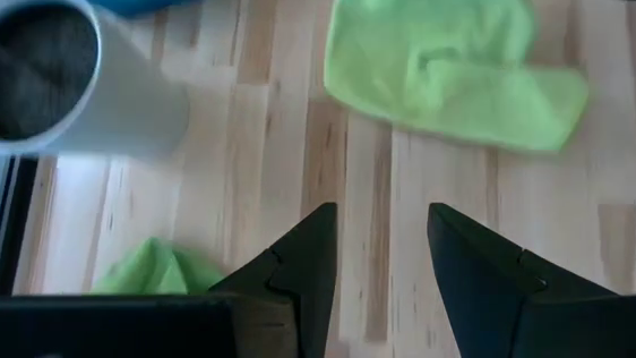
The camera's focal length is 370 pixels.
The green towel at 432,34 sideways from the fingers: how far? right by 6.5 centimetres
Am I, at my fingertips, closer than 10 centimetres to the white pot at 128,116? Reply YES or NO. NO
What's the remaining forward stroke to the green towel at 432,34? ~28.4 centimetres
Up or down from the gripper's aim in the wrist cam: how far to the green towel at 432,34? up by 4.6 centimetres
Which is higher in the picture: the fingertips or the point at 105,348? the fingertips
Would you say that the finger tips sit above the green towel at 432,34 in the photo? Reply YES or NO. NO
